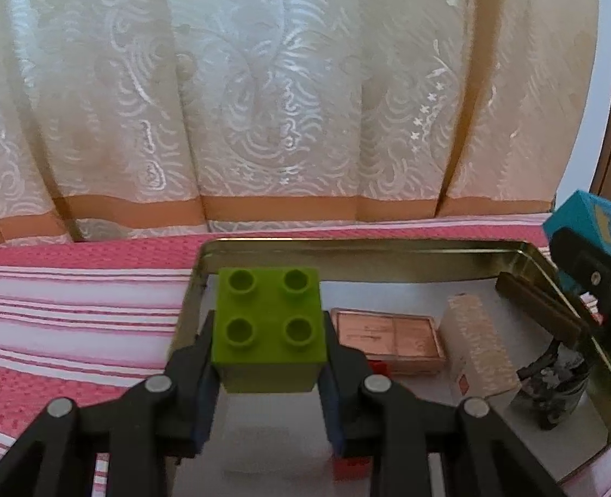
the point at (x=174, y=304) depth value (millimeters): 238
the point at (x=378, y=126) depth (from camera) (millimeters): 303
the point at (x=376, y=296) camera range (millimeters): 253
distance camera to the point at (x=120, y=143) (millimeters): 248
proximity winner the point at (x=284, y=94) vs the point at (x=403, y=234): point at (x=284, y=94)
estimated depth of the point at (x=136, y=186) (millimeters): 277
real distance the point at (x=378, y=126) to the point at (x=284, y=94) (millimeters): 101
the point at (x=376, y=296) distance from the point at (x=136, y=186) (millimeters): 233
